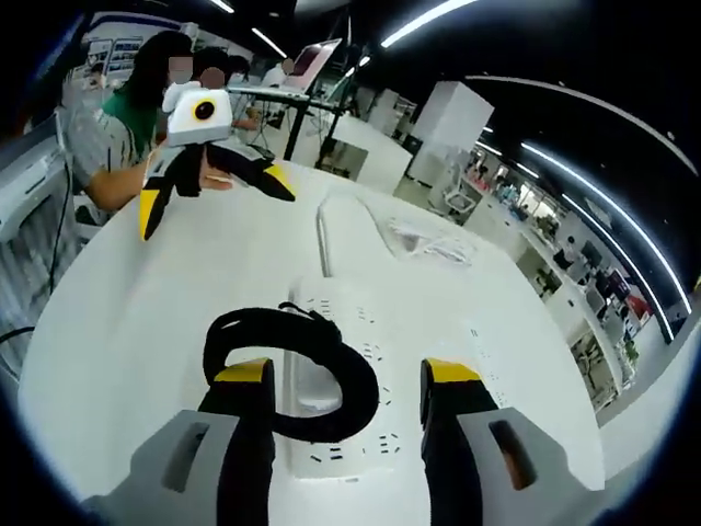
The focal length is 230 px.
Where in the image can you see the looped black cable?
(287,369)

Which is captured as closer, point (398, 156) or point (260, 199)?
point (260, 199)

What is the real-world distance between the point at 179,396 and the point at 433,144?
4.359 meters

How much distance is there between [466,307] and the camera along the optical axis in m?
0.382

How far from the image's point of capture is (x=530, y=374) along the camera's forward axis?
1.000 ft

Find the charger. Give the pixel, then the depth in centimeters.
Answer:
(310,378), 12.0 centimeters

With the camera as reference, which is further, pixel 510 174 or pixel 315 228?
pixel 510 174

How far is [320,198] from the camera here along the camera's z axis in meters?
0.479

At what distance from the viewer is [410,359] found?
0.250 m

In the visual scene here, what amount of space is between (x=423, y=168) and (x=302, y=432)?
14.066 ft

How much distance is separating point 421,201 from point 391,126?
2563 mm

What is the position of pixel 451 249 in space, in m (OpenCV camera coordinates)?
(0.227, -0.031, 0.474)

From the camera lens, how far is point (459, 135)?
3.400 m

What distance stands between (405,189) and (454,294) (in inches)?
132.04

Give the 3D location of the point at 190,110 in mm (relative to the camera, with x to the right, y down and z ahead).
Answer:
(-165, -160, 159)

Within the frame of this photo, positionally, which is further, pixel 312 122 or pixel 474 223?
pixel 474 223

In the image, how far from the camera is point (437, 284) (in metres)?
0.400

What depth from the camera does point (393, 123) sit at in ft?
14.931

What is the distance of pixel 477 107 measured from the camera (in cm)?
306.0
